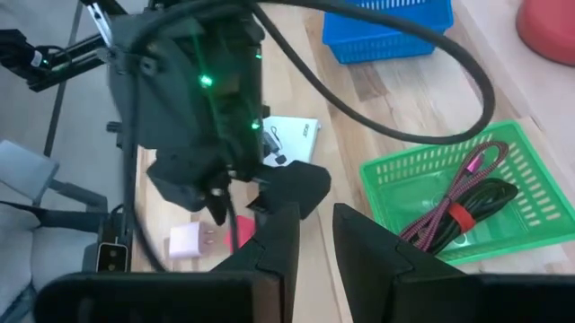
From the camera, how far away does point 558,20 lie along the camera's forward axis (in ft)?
1.067

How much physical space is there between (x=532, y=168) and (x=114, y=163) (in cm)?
182.1

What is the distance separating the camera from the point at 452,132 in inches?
13.44

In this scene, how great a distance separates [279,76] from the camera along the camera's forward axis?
45.0 cm

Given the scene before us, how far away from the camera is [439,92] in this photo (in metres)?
0.364

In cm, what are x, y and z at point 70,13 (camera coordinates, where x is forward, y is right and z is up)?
(245.7, -185.5, 128.5)

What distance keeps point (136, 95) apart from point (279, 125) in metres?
0.235

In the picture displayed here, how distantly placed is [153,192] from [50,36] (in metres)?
2.876

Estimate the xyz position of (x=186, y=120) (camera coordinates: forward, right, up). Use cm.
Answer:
(19.1, -6.7, 2.8)

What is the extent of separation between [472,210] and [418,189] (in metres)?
0.057

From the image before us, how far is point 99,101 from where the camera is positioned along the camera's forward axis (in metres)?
1.891

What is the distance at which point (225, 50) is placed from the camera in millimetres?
209

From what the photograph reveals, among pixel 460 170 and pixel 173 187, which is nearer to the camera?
pixel 173 187

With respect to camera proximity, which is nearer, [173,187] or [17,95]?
[173,187]

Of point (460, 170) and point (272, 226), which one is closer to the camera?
point (272, 226)

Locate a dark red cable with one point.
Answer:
[447,203]

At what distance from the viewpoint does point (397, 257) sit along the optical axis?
0.065 metres

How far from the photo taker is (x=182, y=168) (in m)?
0.226
